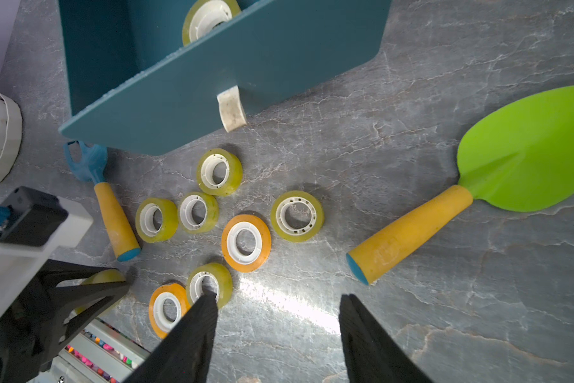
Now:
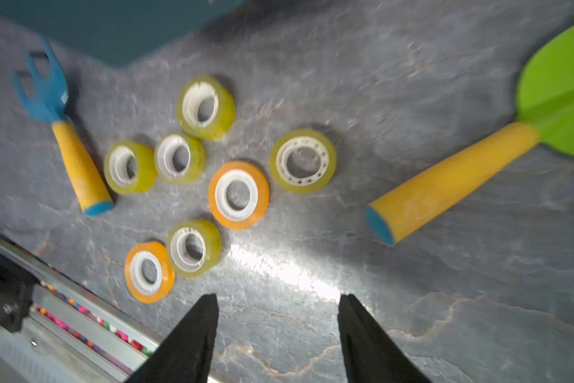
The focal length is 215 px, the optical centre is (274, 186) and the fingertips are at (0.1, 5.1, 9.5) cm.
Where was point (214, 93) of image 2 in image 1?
[225, 160]
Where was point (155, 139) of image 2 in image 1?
[177, 196]
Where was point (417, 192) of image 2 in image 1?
[382, 243]
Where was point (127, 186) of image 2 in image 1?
[154, 236]
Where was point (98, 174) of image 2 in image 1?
[129, 225]
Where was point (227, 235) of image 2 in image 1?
[237, 276]
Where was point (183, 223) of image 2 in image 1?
[200, 267]
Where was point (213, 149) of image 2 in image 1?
[225, 203]
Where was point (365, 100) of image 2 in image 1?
[344, 165]
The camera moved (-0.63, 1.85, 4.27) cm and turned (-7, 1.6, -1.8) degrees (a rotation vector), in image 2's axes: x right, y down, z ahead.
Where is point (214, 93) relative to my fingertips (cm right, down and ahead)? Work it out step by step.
Same point in image 1: (225, 160)
Lens distortion: small, but non-square pixels can throw off triangulation
Depth ≈ 18.2 cm
Right of the camera ≈ -5.2 cm
Down from the camera ≈ -7.3 cm
From the fingertips = (right, down, depth) − fingertips = (-5.2, -7.3, 18.2) − (0.1, 5.1, 9.5) = (-5.3, -12.4, 8.7) cm
If I closed now, would that point be between the fingertips? no
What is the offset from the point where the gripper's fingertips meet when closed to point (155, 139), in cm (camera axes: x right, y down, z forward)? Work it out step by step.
Same point in image 1: (177, 196)
Lens distortion: small, but non-square pixels can throw off triangulation
Depth ≈ 21.4 cm
Right of the camera ≈ -11.9 cm
Down from the camera ≈ -4.4 cm
From the fingertips = (right, down, depth) − fingertips = (-11.9, -4.4, 21.4) − (0.1, 5.1, 9.5) = (-12.0, -9.5, 11.9) cm
If I closed now, would that point be between the fingertips? no
